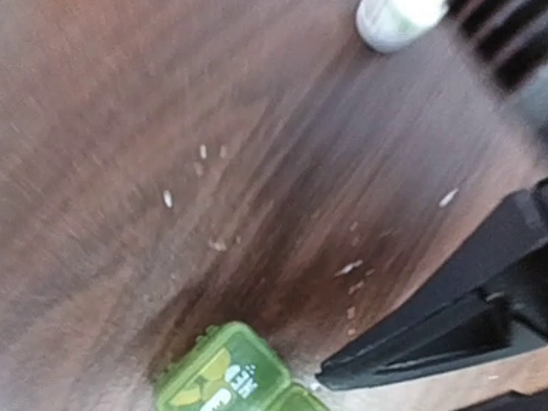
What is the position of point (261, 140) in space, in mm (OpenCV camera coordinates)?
(-5, -25, 183)

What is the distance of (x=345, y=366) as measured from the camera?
5.18 inches

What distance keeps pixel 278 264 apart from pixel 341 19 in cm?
11.3

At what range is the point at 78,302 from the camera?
0.504 feet

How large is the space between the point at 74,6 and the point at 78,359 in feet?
0.429

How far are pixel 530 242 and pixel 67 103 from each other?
15.6cm

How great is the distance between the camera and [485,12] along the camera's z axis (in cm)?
4.7

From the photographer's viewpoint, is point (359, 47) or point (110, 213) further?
point (359, 47)

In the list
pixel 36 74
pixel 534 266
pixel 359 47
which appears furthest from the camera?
pixel 359 47

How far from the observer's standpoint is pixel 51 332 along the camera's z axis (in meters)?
0.149

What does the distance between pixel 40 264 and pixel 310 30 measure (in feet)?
0.469

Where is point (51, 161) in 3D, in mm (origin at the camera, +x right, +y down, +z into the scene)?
(-79, -16, 156)

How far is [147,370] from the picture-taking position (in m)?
0.158

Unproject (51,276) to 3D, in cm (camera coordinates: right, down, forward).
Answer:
(-7.7, 2.3, 15.2)

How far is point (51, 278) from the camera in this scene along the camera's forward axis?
0.151 meters

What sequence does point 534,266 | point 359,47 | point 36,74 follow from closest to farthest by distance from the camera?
point 534,266 → point 36,74 → point 359,47

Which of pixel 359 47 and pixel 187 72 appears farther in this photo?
pixel 359 47

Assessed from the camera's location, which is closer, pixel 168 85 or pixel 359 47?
pixel 168 85

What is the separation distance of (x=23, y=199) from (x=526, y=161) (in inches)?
9.38

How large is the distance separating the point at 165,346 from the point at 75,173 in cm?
6.9

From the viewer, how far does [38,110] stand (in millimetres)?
157

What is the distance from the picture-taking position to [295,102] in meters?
0.190

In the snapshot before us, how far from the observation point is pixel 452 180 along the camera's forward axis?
0.212 m
